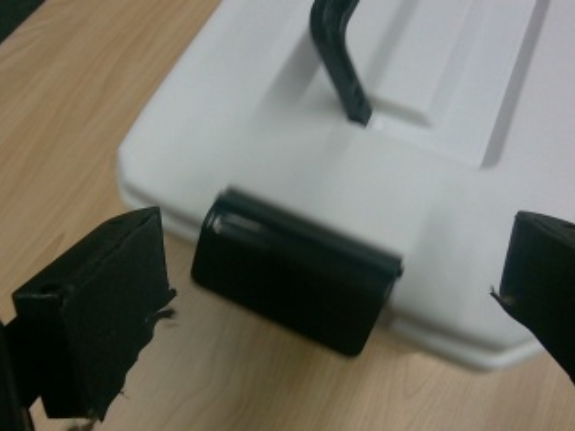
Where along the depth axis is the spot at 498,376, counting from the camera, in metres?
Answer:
approximately 0.244 m
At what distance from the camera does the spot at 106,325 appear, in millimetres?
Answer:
approximately 72 mm
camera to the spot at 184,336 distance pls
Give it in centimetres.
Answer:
approximately 27.0 cm
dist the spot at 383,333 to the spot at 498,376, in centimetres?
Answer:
approximately 15.8 cm
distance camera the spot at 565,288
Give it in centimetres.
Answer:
approximately 7.6 cm
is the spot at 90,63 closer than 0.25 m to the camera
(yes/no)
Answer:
no
